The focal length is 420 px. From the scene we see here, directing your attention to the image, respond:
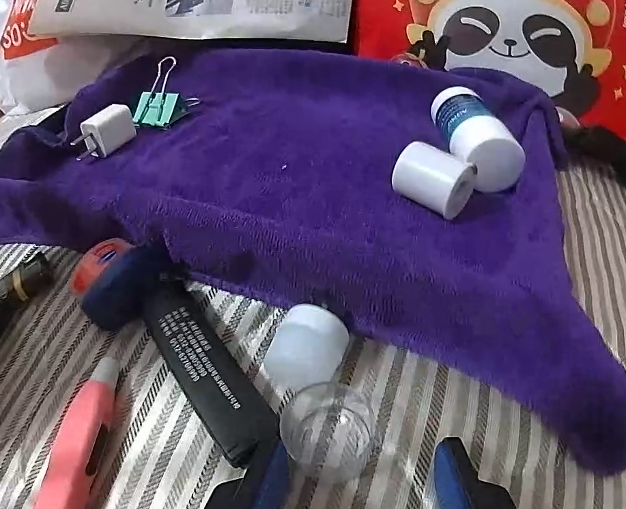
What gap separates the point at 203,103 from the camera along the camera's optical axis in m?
0.307

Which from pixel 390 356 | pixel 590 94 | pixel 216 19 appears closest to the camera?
pixel 390 356

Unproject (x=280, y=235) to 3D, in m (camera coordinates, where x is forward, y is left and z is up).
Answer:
(0.136, 0.010, 0.006)

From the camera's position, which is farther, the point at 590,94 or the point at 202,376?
the point at 590,94

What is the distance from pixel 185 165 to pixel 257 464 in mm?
187

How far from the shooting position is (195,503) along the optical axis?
0.107 metres

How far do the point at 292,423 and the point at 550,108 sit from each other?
0.241 meters

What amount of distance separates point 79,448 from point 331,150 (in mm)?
198

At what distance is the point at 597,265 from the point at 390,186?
0.383 feet

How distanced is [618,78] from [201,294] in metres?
0.305

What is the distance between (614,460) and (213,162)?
0.241 m

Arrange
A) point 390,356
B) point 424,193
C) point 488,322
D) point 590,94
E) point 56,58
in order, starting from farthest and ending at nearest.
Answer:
point 56,58, point 590,94, point 424,193, point 390,356, point 488,322

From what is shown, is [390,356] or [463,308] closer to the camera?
[463,308]

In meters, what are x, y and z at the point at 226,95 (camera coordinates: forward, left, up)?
(0.311, 0.069, 0.126)

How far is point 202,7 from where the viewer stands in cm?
29.9

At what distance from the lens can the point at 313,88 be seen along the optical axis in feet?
0.979

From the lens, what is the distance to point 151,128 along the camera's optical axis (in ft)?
0.926

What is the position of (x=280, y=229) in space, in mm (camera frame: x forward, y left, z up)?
(136, 10, 8)

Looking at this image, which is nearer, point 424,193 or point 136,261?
point 136,261

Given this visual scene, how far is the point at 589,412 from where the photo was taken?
4.10 inches

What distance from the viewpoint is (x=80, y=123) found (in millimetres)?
271

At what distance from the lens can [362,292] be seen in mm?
133

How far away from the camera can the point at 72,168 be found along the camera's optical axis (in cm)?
25.5
